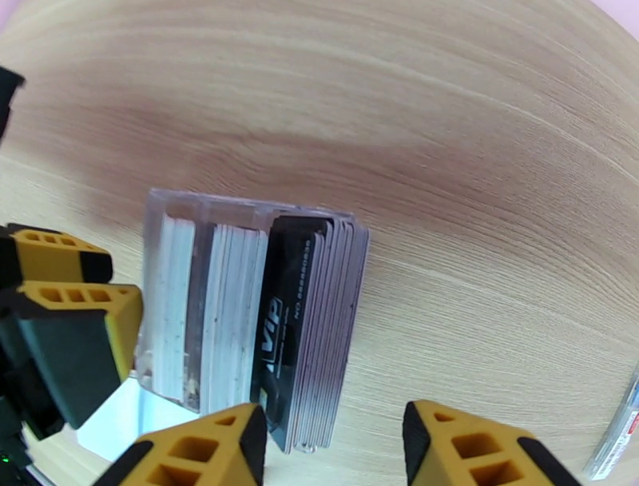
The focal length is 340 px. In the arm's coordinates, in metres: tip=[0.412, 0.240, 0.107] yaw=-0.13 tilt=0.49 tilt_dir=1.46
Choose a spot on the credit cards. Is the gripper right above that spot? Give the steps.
Credit cards: at (288, 319)
Spot straight below the gripper: (336, 391)
Error right in the image ≈ -0.016 m
Error up in the image ≈ 0.025 m
Image right, in the arm's axes = (cos(yaw), sin(yaw)) = (cos(-0.13), sin(-0.13)) = (0.992, -0.130)
Image up, in the arm's axes = (-sin(yaw), cos(yaw)) = (0.130, 0.992)
Move = error right * image right + error up * image up = -0.016 * (0.992, -0.130) + 0.025 * (0.130, 0.992) = (-0.013, 0.027) m
Goal = tip + move = (0.412, 0.240) + (-0.013, 0.027) = (0.399, 0.267) m
Length of the move = sqrt((-0.013)^2 + 0.027^2) = 0.030 m
Lined up (within 0.02 m)? 0.030 >= 0.02, so no
